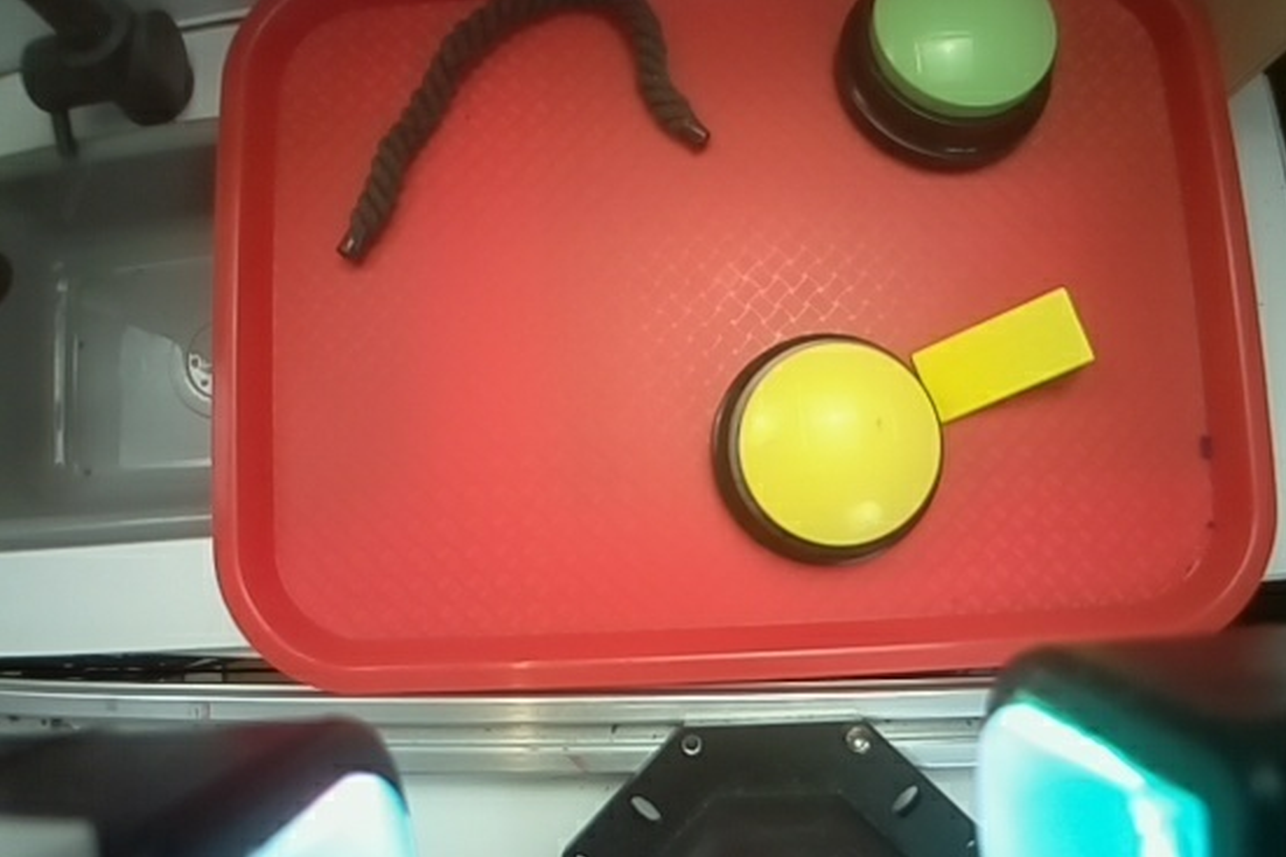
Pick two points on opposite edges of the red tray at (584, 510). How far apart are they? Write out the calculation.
Real size ≈ 42.0 cm
Edges: (217, 327), (1249, 277)
Apparent size = sqrt((1249 - 217)^2 + (327 - 277)^2) = 1033 px
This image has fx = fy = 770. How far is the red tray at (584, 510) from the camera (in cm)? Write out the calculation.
Distance = focal length * real size / apparent size = 770 * 42.0 / 1033 = 31.3 cm
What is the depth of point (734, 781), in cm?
28.4
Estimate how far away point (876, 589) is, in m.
0.303
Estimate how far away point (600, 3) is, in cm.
31.9
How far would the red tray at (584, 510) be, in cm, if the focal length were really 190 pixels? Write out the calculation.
Distance = focal length * real size / apparent size = 190 * 42.0 / 1033 = 7.7 cm
